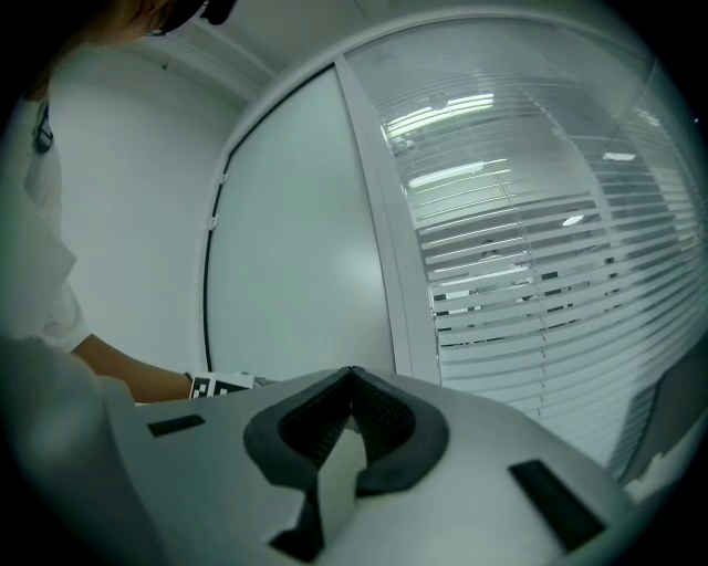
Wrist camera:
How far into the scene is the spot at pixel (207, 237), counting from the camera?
70.4 centimeters
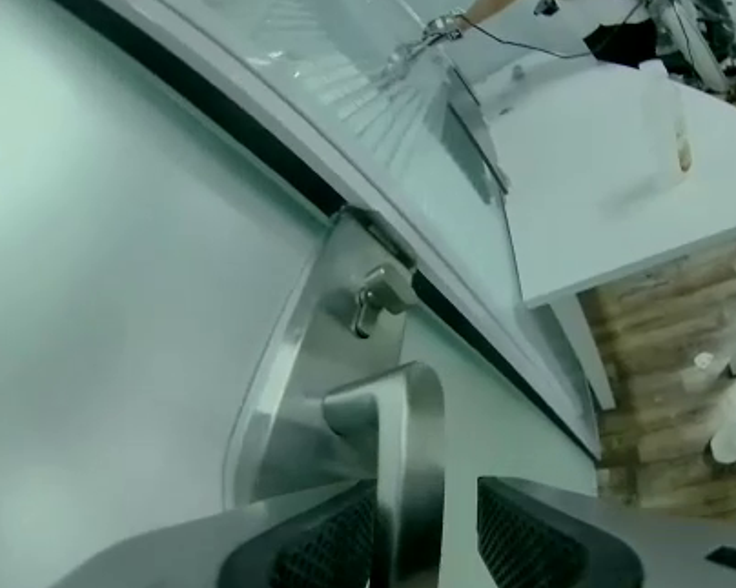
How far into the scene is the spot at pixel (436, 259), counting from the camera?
23.1 centimeters
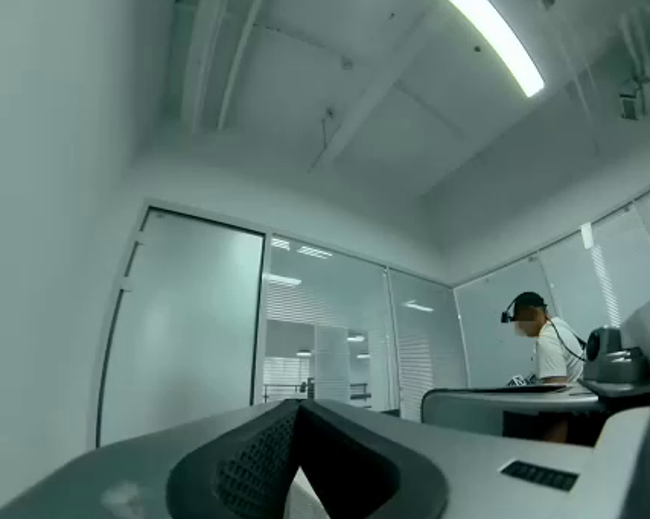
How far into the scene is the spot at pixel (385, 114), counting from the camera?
226.5 centimeters
